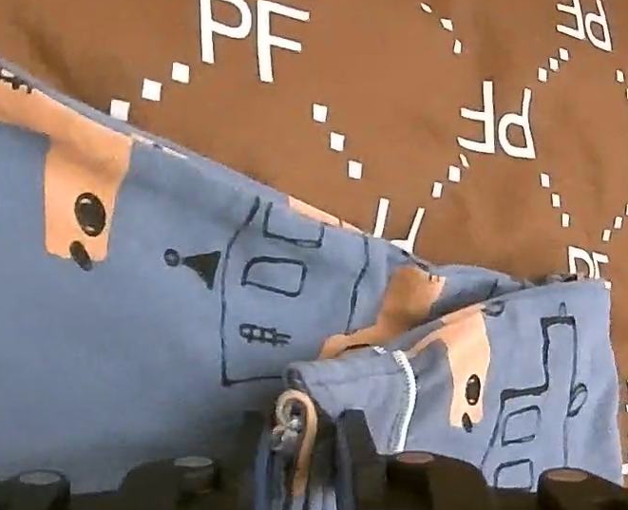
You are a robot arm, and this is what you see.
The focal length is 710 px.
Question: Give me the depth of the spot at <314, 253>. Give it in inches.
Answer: 6.5

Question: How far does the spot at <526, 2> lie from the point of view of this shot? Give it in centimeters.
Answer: 25.4

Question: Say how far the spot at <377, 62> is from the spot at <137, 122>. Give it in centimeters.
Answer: 8.0

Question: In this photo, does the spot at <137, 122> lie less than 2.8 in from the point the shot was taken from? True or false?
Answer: False

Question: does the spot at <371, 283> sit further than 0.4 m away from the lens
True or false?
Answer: False

